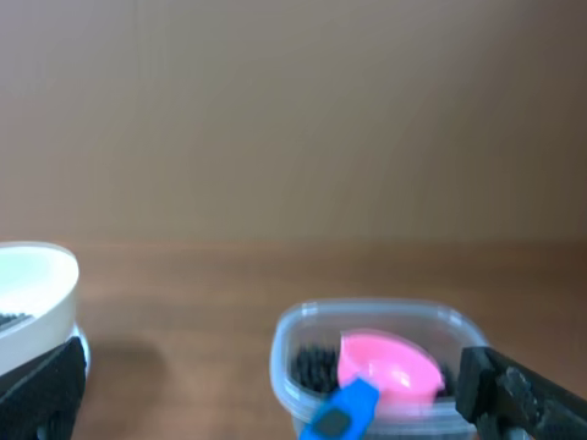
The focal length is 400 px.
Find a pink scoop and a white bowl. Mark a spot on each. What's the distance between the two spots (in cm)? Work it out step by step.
Pink scoop: pixel (380, 358), depth ≈ 31.7 cm
White bowl: pixel (5, 276), depth ≈ 38.6 cm
Difference across the image ≈ 35.4 cm
Depth difference = 38.6 - 31.7 = 6.9 cm
Total distance = √(difference across the image² + depth difference²) = √(35.4² + 6.9²) = 36.1 cm
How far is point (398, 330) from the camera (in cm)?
34.1
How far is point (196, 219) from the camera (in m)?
0.64
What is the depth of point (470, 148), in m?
0.58
